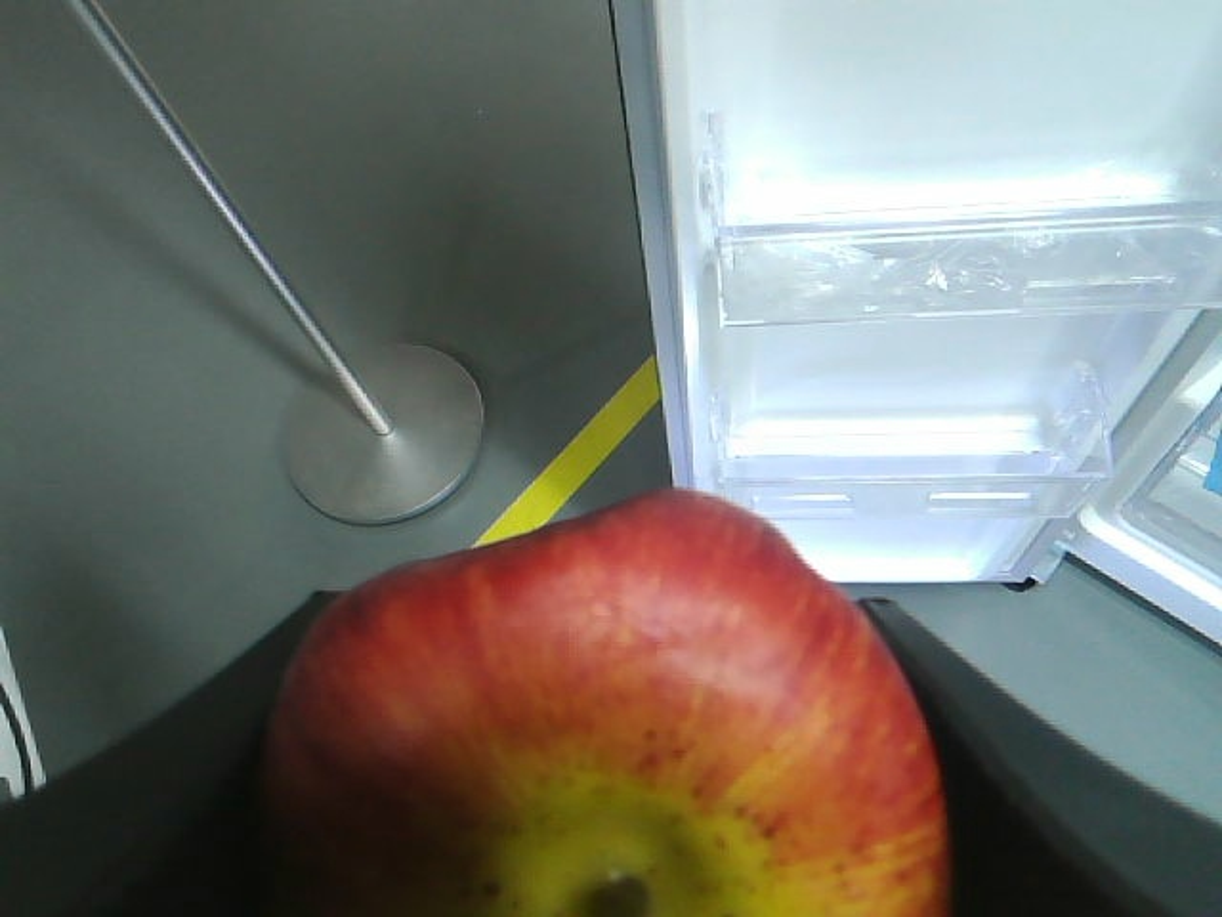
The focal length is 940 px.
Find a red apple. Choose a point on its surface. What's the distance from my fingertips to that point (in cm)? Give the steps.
Where the fingertips would meet: at (612, 660), depth ~ 12.0 cm
Red apple: at (613, 705), depth ~ 8.1 cm
Ahead = object depth - fingertip depth = 8.1 - 12.0 = -3.9 cm
Right of the fingertips ~ 0.0 cm
Down from the fingertips ~ -0.6 cm
Distance = sqrt(ahead**2 + right**2 + down**2) = sqrt((-3.9)**2 + 0.0**2 + (-0.6)**2) = 3.9 cm
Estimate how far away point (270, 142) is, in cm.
163.6
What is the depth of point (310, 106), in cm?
167.3
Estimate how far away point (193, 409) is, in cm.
136.3
